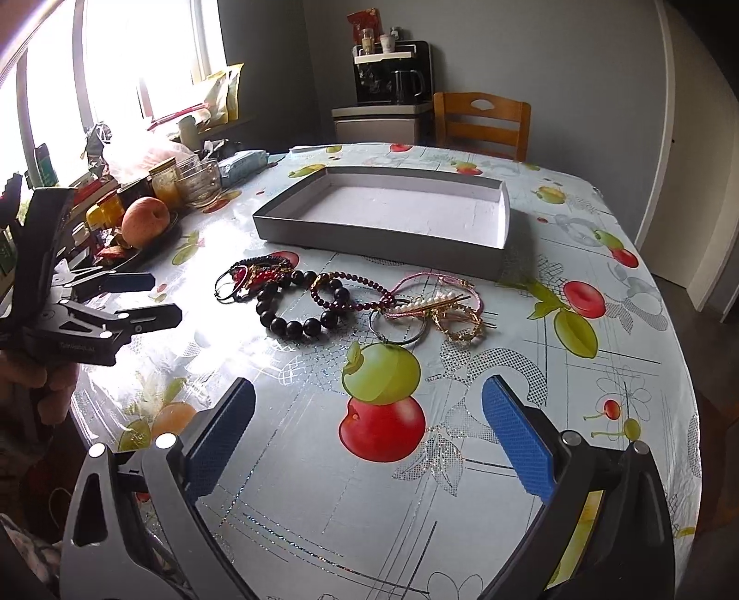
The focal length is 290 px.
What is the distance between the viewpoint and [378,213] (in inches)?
14.58

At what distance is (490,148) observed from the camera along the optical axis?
3.489 ft

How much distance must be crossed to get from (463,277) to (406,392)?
0.136m

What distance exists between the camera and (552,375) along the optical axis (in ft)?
0.572

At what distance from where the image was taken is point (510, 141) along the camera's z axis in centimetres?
95.9

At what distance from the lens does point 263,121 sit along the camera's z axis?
3.593 feet

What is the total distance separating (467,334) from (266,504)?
0.185 m

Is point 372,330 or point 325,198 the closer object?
point 372,330

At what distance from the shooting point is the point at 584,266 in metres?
0.259

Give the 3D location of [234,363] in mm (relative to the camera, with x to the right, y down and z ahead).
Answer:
(-109, 50, 214)

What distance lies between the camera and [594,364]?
0.172 meters

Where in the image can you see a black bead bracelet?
(295, 309)

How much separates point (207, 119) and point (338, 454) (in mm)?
1180

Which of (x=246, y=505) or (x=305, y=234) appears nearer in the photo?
(x=246, y=505)

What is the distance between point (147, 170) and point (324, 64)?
51.37 inches

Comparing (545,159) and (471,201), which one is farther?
(545,159)

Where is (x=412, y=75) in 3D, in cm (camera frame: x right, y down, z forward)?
(21.7, -105.7, 99.9)

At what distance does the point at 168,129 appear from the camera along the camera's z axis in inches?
27.45
